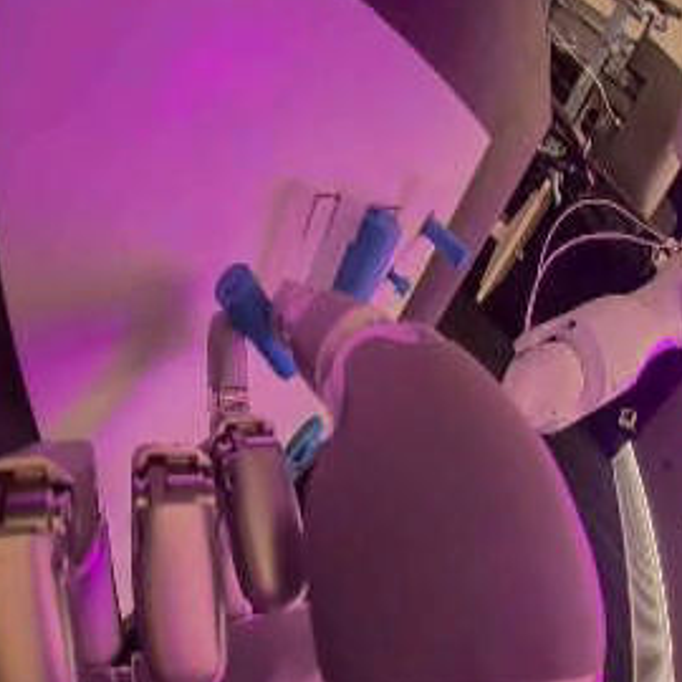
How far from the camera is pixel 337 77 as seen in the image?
0.128 metres

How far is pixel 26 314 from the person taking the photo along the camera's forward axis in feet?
0.233

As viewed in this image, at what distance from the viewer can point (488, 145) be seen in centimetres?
34.0

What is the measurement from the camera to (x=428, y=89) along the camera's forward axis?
7.26 inches

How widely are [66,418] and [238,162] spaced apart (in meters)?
0.099

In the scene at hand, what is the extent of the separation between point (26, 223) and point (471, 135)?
0.317 m

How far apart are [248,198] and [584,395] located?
16.93 inches

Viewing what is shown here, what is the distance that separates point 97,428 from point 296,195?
0.118 metres

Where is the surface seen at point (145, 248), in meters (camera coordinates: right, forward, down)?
(-0.063, 0.099, -0.026)

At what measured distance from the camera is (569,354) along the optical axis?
37.2cm

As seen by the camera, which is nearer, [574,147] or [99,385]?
[99,385]

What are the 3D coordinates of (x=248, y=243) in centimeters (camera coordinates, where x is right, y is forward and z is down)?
(-3.9, 14.1, -3.4)

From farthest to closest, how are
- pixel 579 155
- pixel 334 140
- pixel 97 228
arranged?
pixel 579 155, pixel 334 140, pixel 97 228

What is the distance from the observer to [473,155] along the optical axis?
31.4 centimetres

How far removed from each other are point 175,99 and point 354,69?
8.1 centimetres

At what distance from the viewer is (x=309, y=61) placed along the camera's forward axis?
0.113m

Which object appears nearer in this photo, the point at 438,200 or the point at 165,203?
the point at 165,203

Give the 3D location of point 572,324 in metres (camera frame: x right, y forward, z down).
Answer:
(0.307, 0.399, -0.028)

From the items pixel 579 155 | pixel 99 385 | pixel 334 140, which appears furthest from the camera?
pixel 579 155

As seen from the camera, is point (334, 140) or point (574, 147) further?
point (574, 147)

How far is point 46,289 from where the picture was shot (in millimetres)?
74

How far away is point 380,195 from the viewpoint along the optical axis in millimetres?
210

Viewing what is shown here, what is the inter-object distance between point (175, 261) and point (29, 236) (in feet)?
0.174
